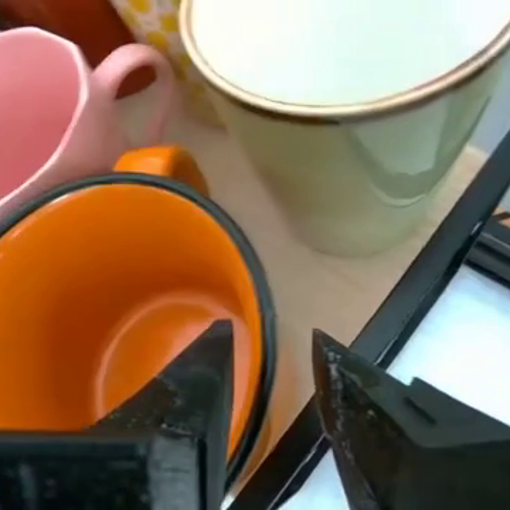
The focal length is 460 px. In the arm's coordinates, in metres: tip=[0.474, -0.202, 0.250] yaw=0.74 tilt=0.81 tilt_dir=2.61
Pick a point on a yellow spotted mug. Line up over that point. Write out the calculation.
Yellow spotted mug: pixel (149, 26)
Spot straight below the gripper: (274, 344)
Gap right in the picture ≈ -0.046 m
Gap up in the picture ≈ 0.135 m
Picture right, in the arm's axes = (cos(yaw), sin(yaw)) = (cos(0.74), sin(0.74)) = (0.738, 0.674)
Picture up, in the arm's axes = (-sin(yaw), cos(yaw)) = (-0.674, 0.738)
Move = gap right × picture right + gap up × picture up = -0.046 × (0.738, 0.674) + 0.135 × (-0.674, 0.738) = (-0.125, 0.069) m
New position = tip + move = (0.474, -0.202) + (-0.125, 0.069) = (0.349, -0.133) m
Distance to move = √((-0.125)² + 0.069²) = 0.143 m
Lined up before moving (within 0.02 m)? 0.143 ≥ 0.02, so no
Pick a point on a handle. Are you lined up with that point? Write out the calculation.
Handle: pixel (167, 162)
Spot straight below the gripper: (274, 344)
Gap right in the picture ≈ -0.036 m
Gap up in the picture ≈ 0.068 m
Picture right, in the arm's axes = (cos(yaw), sin(yaw)) = (cos(0.74), sin(0.74)) = (0.738, 0.674)
Picture up, in the arm's axes = (-sin(yaw), cos(yaw)) = (-0.674, 0.738)
Move = gap right × picture right + gap up × picture up = -0.036 × (0.738, 0.674) + 0.068 × (-0.674, 0.738) = (-0.072, 0.026) m
New position = tip + move = (0.474, -0.202) + (-0.072, 0.026) = (0.402, -0.176) m
Distance to move = √((-0.072)² + 0.026²) = 0.077 m
Lined up (within 0.02 m)? 0.077 ≥ 0.02, so no
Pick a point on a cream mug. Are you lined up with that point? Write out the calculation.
Cream mug: pixel (353, 80)
Spot straight below the gripper: (274, 344)
Gap right in the picture ≈ 0.026 m
Gap up in the picture ≈ 0.057 m
Picture right, in the arm's axes = (cos(yaw), sin(yaw)) = (cos(0.74), sin(0.74)) = (0.738, 0.674)
Picture up, in the arm's axes = (-sin(yaw), cos(yaw)) = (-0.674, 0.738)
Move = gap right × picture right + gap up × picture up = 0.026 × (0.738, 0.674) + 0.057 × (-0.674, 0.738) = (-0.019, 0.060) m
New position = tip + move = (0.474, -0.202) + (-0.019, 0.060) = (0.455, -0.142) m
Distance to move = √((-0.019)² + 0.060²) = 0.063 m
Lined up (within 0.02 m)? 0.063 ≥ 0.02, so no
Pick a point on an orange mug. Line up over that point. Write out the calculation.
Orange mug: pixel (111, 269)
Spot straight below the gripper: (274, 344)
Gap right in the picture ≈ -0.066 m
Gap up in the picture ≈ 0.039 m
Picture right, in the arm's axes = (cos(yaw), sin(yaw)) = (cos(0.74), sin(0.74)) = (0.738, 0.674)
Picture up, in the arm's axes = (-sin(yaw), cos(yaw)) = (-0.674, 0.738)
Move = gap right × picture right + gap up × picture up = -0.066 × (0.738, 0.674) + 0.039 × (-0.674, 0.738) = (-0.075, -0.016) m
New position = tip + move = (0.474, -0.202) + (-0.075, -0.016) = (0.399, -0.218) m
Distance to move = √((-0.075)² + (-0.016)²) = 0.077 m
Lined up before moving (within 0.02 m)? 0.077 ≥ 0.02, so no
